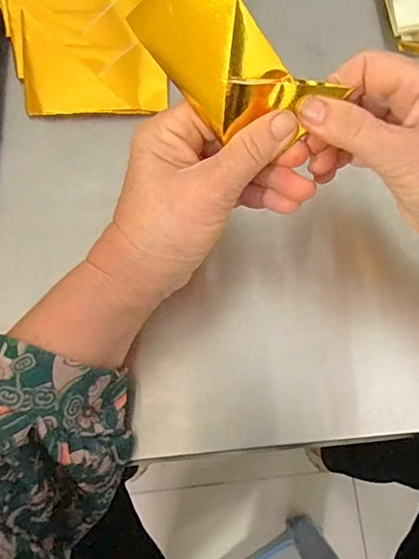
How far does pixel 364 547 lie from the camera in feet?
3.01

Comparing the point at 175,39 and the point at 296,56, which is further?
the point at 296,56

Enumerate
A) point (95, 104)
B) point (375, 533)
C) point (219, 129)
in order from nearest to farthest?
point (219, 129) < point (95, 104) < point (375, 533)

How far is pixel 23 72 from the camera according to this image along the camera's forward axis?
0.38m

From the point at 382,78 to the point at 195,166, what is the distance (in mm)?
108

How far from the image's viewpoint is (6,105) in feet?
1.30

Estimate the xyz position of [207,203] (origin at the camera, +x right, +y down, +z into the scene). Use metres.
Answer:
(-0.001, -0.038, 0.252)

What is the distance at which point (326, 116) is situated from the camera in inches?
10.12

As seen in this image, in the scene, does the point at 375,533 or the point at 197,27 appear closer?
the point at 197,27

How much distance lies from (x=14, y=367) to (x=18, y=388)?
0.033 ft

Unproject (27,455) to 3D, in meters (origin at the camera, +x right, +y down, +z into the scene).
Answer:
(-0.085, 0.082, 0.244)

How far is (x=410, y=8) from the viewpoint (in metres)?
0.39

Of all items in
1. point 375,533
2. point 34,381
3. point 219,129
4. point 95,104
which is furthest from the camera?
point 375,533

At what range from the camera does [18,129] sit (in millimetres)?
383

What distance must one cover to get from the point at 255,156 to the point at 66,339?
131mm

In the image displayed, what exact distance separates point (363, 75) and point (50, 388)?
22.4 centimetres

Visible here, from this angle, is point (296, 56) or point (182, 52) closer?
point (182, 52)

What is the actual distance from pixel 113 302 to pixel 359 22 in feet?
1.03

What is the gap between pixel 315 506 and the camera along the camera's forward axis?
955 millimetres

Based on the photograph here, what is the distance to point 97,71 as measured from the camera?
379 mm

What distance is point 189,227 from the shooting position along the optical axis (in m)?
0.25

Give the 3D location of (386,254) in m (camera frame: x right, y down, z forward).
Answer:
(0.133, -0.019, 0.374)

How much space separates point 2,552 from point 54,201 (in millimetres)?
218
